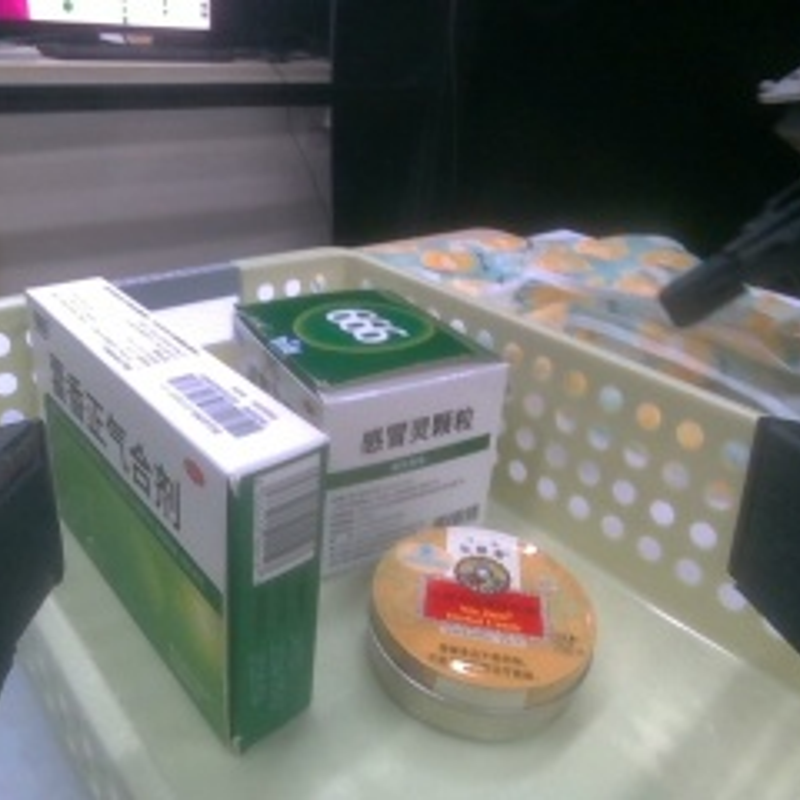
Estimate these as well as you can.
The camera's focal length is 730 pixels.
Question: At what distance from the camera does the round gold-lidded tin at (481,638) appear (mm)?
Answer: approx. 213 mm

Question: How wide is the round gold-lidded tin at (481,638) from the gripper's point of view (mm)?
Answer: approx. 66 mm

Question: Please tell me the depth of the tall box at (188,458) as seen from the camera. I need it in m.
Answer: approx. 0.176 m

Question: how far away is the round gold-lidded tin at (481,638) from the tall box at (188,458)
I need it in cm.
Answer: approx. 10.4 cm

